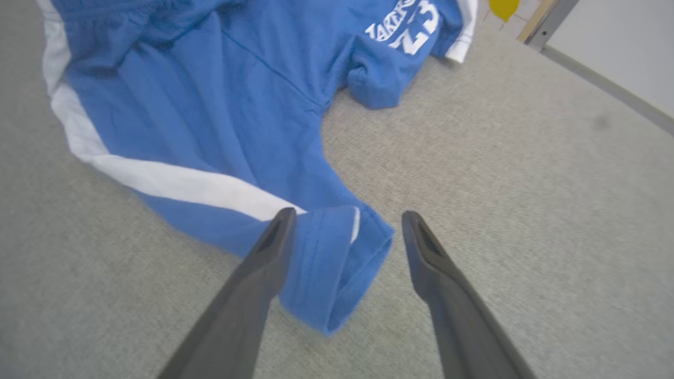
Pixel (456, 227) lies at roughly 16.9 cm from the camera.
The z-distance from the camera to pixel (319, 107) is 18.5 cm.
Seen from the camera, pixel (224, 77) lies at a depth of 19.6 cm.
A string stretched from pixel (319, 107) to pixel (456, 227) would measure 11.8 cm.
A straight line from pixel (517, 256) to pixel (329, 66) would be 17.5 cm long.
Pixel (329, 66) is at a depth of 19.3 cm.
